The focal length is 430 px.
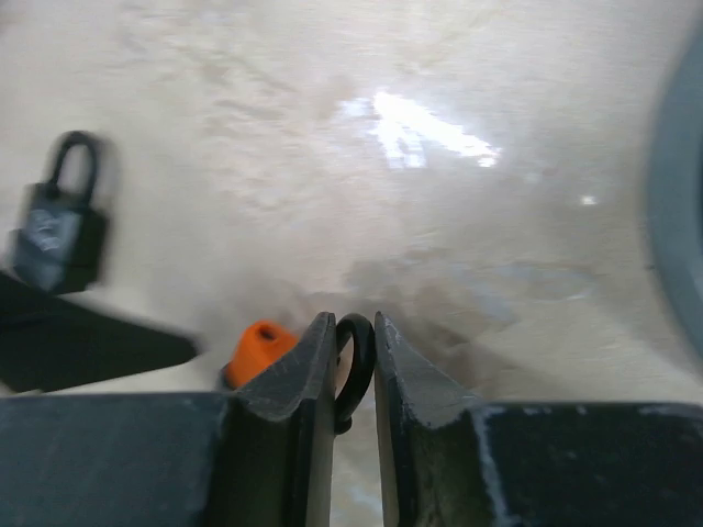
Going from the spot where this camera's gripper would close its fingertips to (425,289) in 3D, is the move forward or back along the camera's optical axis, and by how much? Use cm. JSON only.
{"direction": "forward", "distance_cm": 1.8}

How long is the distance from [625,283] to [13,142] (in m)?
0.373

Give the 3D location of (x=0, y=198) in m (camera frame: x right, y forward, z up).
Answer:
(-0.260, 0.308, 0.052)

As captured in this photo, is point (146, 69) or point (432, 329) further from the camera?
point (146, 69)

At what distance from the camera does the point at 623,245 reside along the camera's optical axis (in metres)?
0.137

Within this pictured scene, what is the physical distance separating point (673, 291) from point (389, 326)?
0.291 ft

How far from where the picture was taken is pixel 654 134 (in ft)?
0.429

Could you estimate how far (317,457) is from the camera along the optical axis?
0.241 ft

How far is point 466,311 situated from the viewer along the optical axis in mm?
161

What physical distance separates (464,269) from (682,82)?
0.087 meters

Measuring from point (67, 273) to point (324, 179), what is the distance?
165 millimetres

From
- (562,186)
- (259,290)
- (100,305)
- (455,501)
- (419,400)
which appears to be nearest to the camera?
(455,501)

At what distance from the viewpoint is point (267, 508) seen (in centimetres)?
5.2

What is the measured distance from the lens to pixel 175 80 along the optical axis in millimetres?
221

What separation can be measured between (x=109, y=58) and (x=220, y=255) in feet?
0.454

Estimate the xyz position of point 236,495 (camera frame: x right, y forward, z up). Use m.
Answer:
(-0.011, 0.040, -0.021)

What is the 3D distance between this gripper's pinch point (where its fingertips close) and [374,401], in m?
0.050

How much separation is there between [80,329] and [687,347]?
7.93 inches

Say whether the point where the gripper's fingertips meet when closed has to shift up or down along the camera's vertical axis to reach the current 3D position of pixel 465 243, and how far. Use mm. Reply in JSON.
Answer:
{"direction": "up", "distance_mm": 28}

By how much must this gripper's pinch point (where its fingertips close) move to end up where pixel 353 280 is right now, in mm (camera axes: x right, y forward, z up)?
(-2, 33, 14)

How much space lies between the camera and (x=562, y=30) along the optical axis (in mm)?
140

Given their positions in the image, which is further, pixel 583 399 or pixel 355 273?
pixel 355 273

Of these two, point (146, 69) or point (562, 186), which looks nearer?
point (562, 186)

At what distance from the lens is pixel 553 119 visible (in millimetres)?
143

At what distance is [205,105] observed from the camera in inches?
8.38

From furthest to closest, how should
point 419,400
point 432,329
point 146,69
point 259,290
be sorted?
1. point 146,69
2. point 259,290
3. point 432,329
4. point 419,400

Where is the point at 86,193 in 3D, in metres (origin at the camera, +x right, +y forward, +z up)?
(-0.153, 0.239, 0.043)
